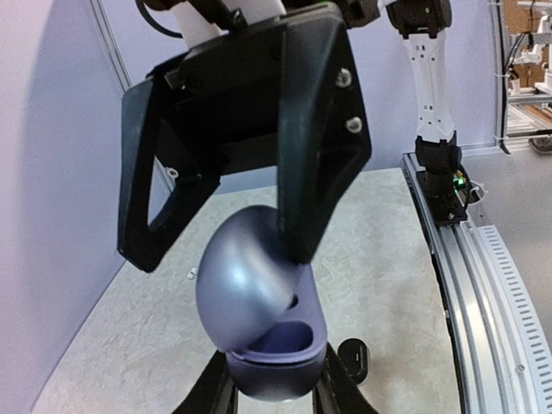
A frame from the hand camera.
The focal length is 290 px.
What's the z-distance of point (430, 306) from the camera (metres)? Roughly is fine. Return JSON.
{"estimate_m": 0.36}
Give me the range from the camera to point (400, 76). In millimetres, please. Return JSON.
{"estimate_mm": 626}
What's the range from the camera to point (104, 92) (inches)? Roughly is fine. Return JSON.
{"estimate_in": 28}
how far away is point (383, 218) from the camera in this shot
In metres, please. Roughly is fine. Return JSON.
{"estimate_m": 0.56}
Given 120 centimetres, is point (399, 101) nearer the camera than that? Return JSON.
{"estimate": true}
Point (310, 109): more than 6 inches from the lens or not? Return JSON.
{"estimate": false}
